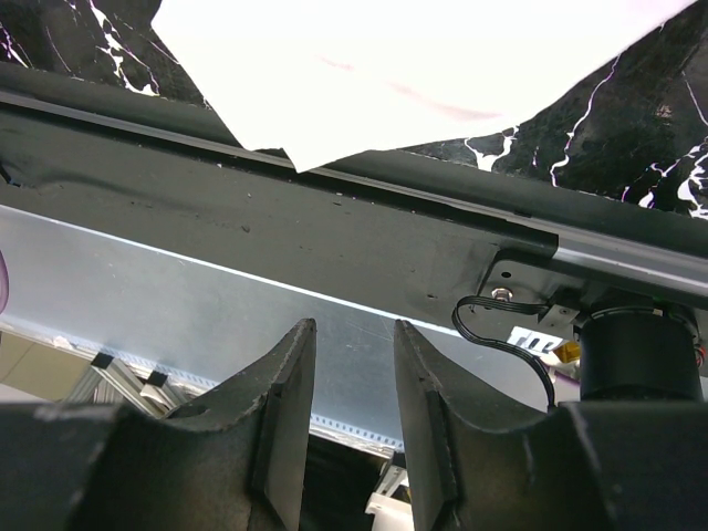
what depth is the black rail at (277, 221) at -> The camera is 321 millimetres from the black rail at (277, 221).
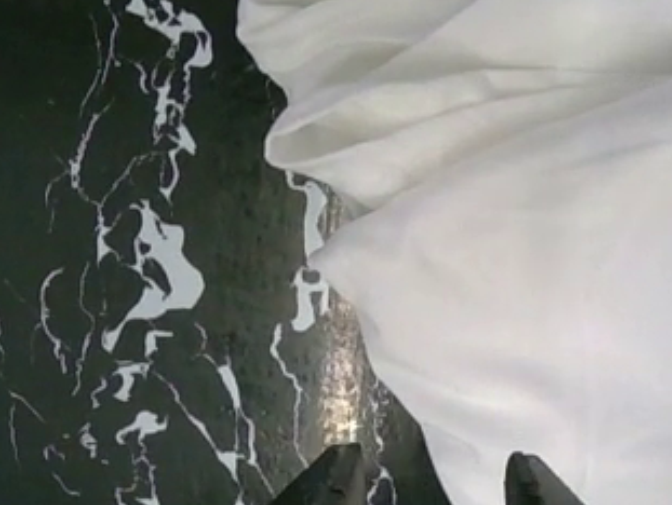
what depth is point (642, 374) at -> The camera is 237 millimetres from point (642, 374).
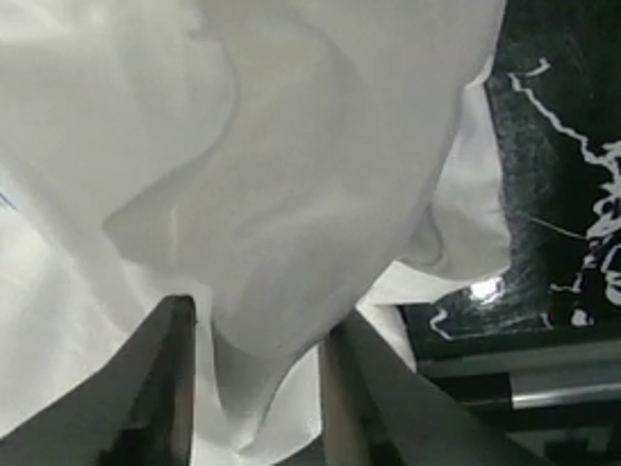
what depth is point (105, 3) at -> The camera is 181 millimetres from point (105, 3).
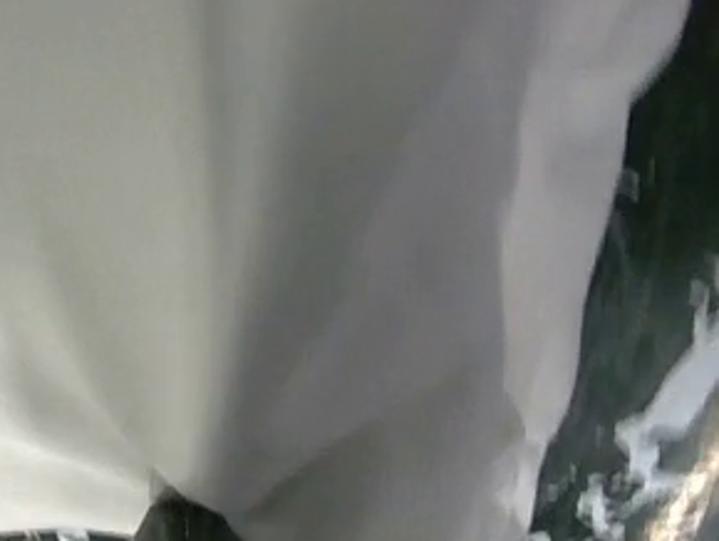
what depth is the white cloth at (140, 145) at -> The camera is 108 millimetres from the white cloth at (140, 145).
